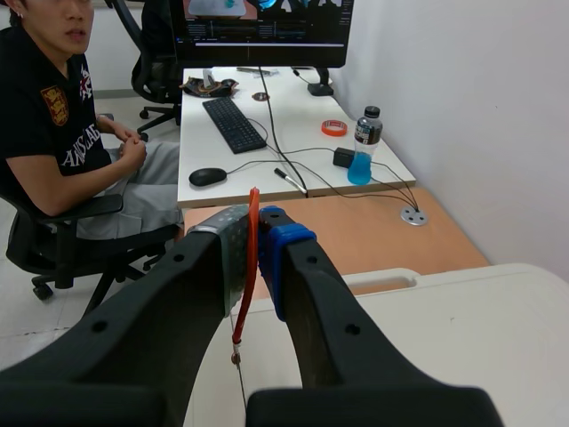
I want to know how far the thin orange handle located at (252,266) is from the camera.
Roughly 12.1 cm

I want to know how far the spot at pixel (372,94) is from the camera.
Roughly 127.0 cm

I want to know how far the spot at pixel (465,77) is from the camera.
Roughly 80.5 cm

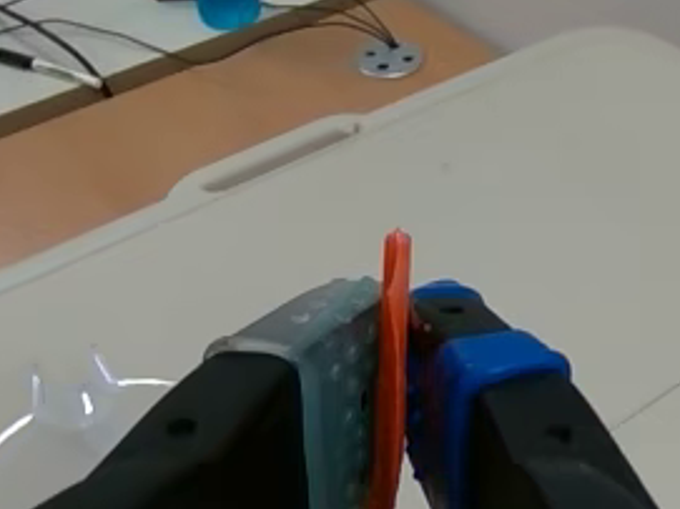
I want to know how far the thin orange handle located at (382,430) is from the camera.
Roughly 11.9 cm

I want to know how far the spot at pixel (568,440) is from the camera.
Roughly 9.0 cm

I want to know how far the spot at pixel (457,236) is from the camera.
Roughly 53.5 cm

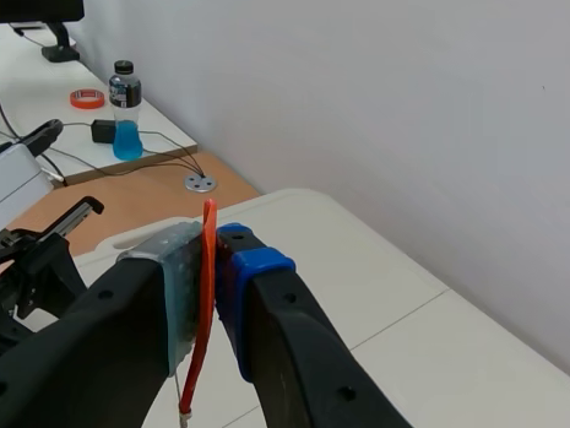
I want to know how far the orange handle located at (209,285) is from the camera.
Roughly 11.7 cm

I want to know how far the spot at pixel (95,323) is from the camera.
Roughly 7.7 cm

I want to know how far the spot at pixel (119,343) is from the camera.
Roughly 8.3 cm

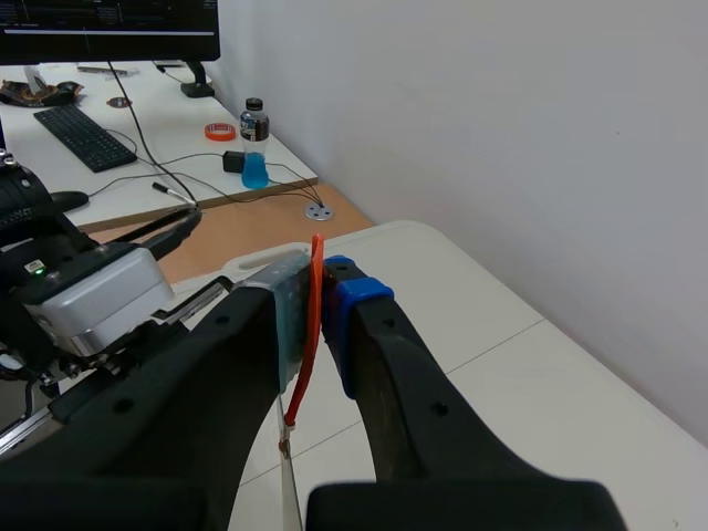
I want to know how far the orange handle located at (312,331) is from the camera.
Roughly 12.0 cm

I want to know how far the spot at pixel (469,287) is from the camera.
Roughly 62.2 cm

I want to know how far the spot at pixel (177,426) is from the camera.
Roughly 6.8 cm

